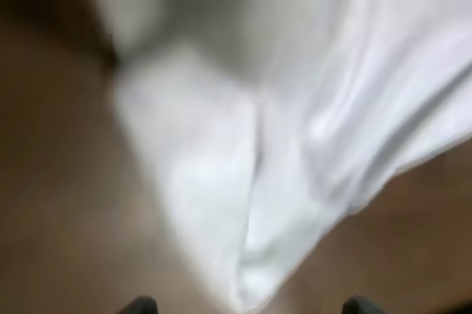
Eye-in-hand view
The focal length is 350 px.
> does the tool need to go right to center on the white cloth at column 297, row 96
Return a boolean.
True
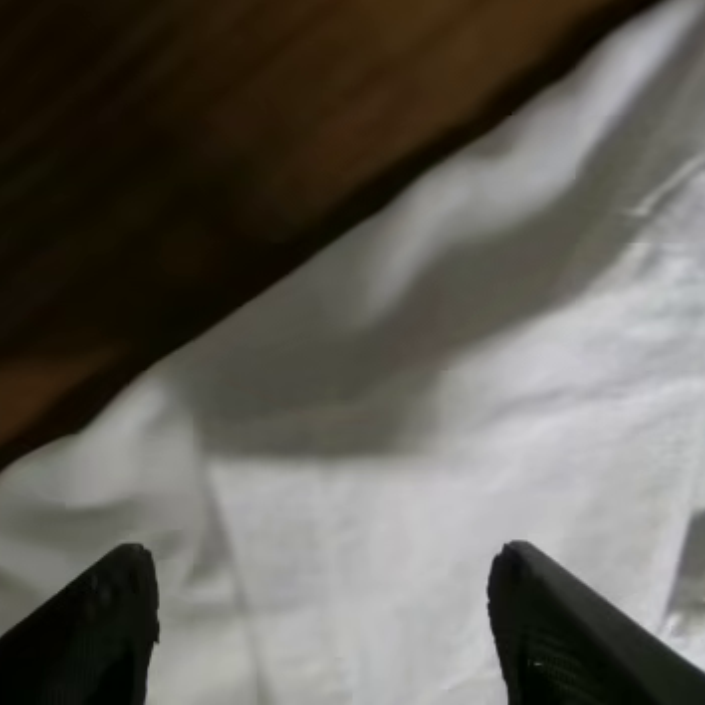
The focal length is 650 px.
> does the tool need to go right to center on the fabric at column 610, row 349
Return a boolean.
True
